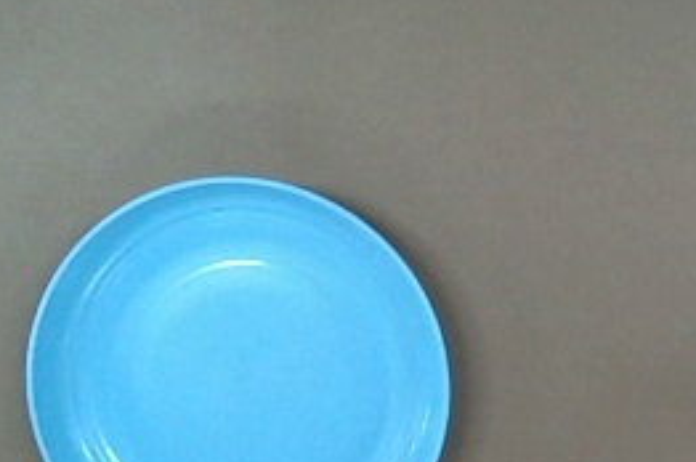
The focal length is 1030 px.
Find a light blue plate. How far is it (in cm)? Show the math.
Position in the image: (237, 362)
Edge pixels: (27, 385), (447, 385)
Apparent size = 447 - 27 = 420 px
Real size: about 20.1 cm
Distance = focal length * real size / apparent size = 1030 * 20.1 / 420 = 49.3 cm
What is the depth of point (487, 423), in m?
0.513
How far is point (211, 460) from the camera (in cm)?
51.2
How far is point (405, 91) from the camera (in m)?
0.487
